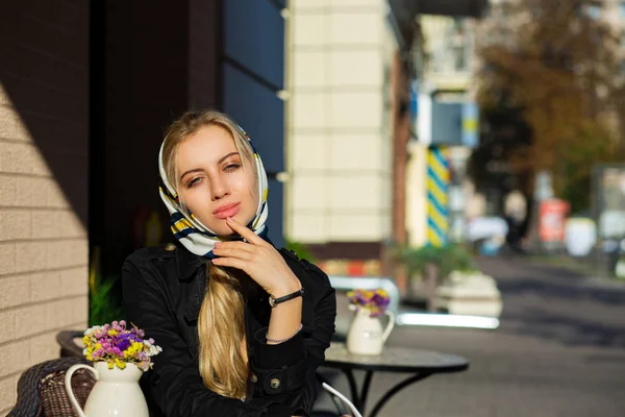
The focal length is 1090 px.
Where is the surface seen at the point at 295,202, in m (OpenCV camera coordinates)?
(-0.22, -0.07, 14.05)

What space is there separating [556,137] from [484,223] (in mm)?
10498

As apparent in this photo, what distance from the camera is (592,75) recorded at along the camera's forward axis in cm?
5172

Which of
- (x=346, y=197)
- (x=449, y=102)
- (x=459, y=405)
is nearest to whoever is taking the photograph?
(x=459, y=405)

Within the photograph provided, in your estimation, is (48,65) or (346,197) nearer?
(48,65)

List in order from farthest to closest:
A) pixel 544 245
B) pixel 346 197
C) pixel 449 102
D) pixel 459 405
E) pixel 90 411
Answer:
pixel 544 245 > pixel 449 102 > pixel 346 197 > pixel 459 405 > pixel 90 411

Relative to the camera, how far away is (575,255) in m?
47.8

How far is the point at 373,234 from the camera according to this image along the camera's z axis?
46.3 ft

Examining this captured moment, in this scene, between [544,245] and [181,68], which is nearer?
[181,68]

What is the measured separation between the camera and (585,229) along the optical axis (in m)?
46.8

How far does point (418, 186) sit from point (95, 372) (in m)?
25.1

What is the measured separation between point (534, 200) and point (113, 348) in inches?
2063

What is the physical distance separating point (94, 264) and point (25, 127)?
5.89 ft

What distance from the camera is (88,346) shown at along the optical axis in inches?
105

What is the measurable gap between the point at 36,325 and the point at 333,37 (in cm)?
975

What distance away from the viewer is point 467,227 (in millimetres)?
59812

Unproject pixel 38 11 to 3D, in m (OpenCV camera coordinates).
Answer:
(-1.18, -0.85, 4.71)

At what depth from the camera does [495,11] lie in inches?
2053

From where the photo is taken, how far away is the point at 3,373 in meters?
4.25

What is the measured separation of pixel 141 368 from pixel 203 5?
186 inches

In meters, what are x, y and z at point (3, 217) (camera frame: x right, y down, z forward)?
(-1.21, 0.03, 4.27)

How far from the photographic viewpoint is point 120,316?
5.63 meters

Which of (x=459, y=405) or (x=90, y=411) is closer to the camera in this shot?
(x=90, y=411)
